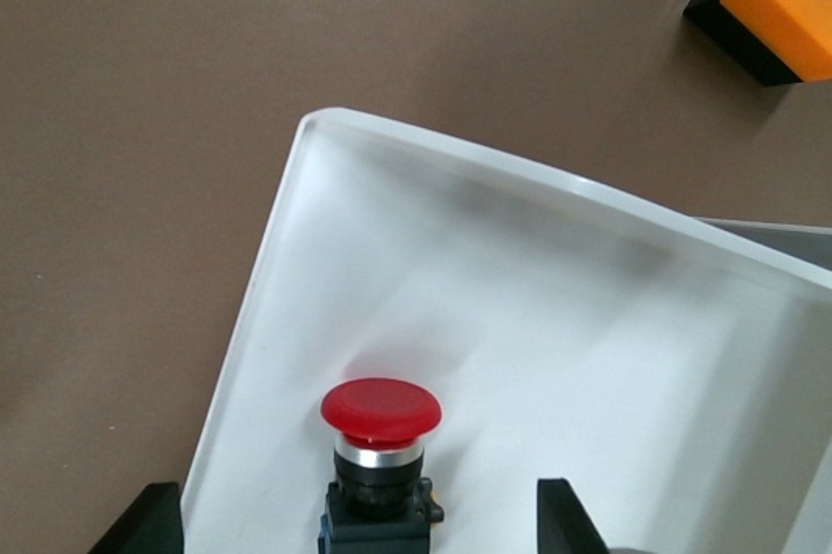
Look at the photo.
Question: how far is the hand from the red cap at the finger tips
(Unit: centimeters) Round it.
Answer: ~3 centimetres

